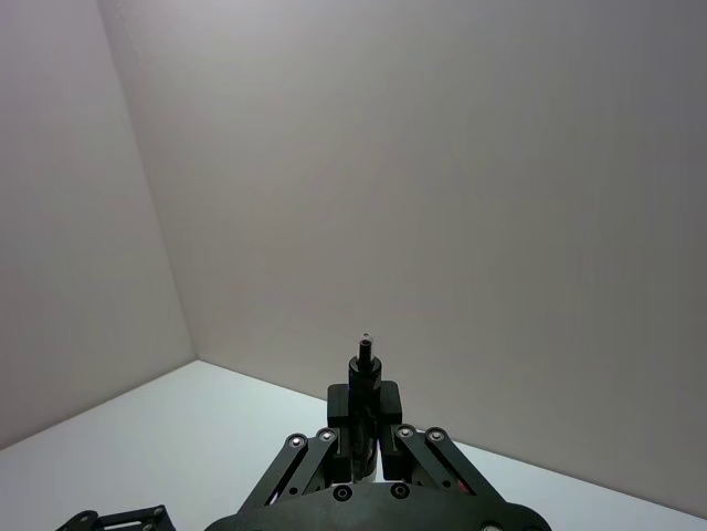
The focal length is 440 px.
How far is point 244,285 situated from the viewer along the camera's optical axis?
773mm

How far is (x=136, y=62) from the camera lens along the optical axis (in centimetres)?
76.9

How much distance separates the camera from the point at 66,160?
759 millimetres

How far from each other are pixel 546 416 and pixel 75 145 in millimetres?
851

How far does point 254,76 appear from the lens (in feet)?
1.949

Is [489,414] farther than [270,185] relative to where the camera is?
No

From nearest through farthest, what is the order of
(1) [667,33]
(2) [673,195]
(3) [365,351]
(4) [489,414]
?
(3) [365,351]
(1) [667,33]
(2) [673,195]
(4) [489,414]

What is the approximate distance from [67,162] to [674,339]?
0.903 m

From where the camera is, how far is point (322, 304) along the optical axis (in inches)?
25.86

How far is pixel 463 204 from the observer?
0.458 m

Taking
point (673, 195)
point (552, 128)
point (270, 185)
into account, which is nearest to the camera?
point (673, 195)

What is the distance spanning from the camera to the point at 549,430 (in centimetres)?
47.5

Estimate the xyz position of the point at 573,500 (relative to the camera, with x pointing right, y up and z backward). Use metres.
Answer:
(0.229, -0.240, -0.441)

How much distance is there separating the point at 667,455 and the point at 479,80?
1.286 ft

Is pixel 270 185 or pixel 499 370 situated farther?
pixel 270 185

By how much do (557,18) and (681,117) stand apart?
4.85 inches

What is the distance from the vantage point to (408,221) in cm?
51.0

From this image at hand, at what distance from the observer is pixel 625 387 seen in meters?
0.408

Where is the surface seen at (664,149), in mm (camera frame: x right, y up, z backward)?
(242, 90, -332)

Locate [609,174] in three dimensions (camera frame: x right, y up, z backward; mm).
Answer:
(217, 77, -362)

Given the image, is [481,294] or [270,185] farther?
[270,185]

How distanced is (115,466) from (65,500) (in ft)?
0.225

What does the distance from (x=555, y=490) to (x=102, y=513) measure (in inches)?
21.48
